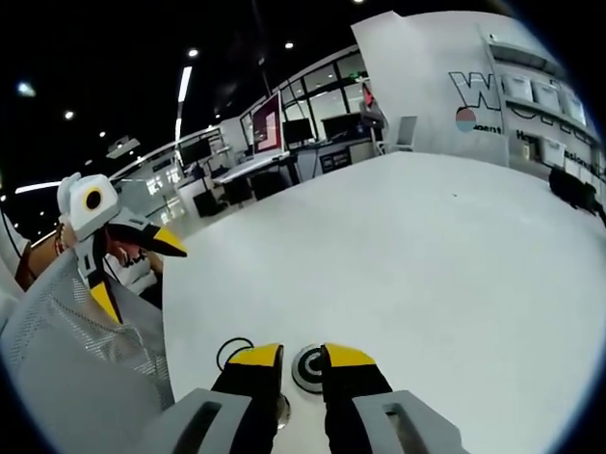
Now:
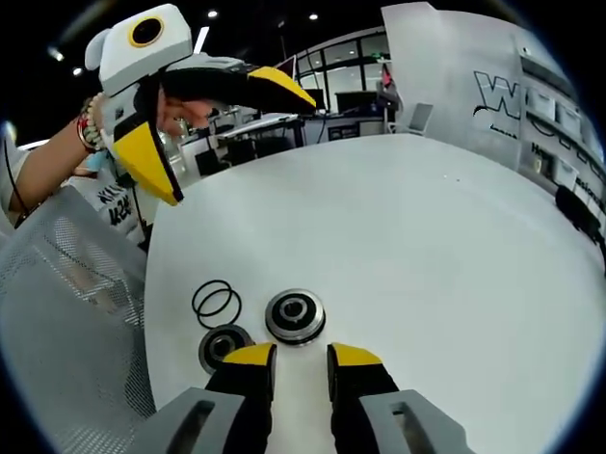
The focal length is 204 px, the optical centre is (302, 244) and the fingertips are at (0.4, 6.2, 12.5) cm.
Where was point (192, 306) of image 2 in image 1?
[217, 364]
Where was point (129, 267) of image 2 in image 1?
[144, 325]
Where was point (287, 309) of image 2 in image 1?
[312, 364]
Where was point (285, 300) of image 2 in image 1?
[309, 355]
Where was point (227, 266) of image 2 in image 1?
[243, 315]
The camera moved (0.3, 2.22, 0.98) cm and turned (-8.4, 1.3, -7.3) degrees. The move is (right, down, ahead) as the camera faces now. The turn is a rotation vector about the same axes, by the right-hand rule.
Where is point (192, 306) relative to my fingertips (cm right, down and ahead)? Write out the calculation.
Match in image 1: (217, 364)
Lens distortion: too large to triangulate
Depth by eye ≈ 16.8 cm
Right of the camera ≈ -10.5 cm
Down from the camera ≈ 5.9 cm
Offset = (right, down, depth) − fingertips = (-10.5, 5.9, 16.8) − (0.4, 6.2, 12.5) = (-10.9, -0.3, 4.3) cm
Between the fingers? no
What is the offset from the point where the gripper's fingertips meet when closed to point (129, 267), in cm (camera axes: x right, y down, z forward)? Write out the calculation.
Match in image 1: (144, 325)
Lens distortion: too large to triangulate
Depth by eye ≈ 21.5 cm
Right of the camera ≈ -24.9 cm
Down from the camera ≈ 3.3 cm
Offset = (right, down, depth) − fingertips = (-24.9, 3.3, 21.5) − (0.4, 6.2, 12.5) = (-25.3, -2.9, 9.0) cm
Between the fingers? no
